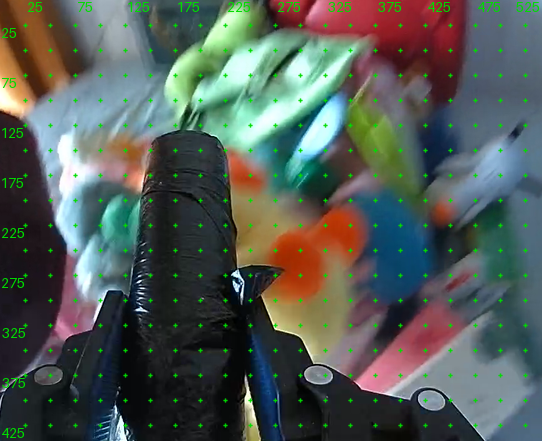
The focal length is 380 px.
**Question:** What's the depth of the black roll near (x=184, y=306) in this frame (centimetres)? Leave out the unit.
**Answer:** 11

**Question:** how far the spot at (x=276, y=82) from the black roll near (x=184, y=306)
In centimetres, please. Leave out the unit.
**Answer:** 35

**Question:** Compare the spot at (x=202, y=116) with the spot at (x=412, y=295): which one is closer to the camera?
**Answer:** spot at (x=412, y=295)

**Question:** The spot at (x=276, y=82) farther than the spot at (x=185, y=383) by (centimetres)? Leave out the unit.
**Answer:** 32

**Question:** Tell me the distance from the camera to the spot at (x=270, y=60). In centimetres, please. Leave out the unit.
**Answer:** 43

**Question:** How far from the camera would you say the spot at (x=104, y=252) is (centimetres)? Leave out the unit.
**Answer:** 28

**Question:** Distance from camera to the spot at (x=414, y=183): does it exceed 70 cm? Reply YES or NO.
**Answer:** NO

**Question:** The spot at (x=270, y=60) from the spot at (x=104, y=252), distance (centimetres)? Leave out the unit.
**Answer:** 30

